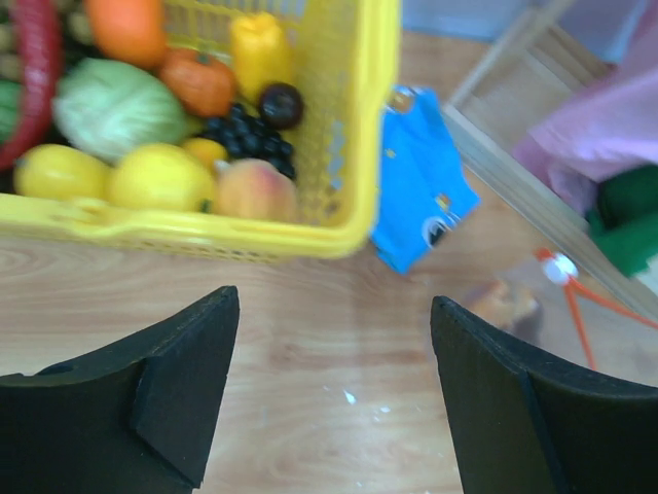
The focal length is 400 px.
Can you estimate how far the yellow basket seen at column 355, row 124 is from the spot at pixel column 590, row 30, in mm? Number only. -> 530
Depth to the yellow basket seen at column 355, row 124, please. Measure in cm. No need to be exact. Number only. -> 24
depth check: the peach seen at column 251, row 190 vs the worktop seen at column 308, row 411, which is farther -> worktop
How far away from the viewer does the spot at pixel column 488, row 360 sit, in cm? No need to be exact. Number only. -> 9
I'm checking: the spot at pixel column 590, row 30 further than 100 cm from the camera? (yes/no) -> no
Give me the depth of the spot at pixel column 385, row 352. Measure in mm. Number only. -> 452
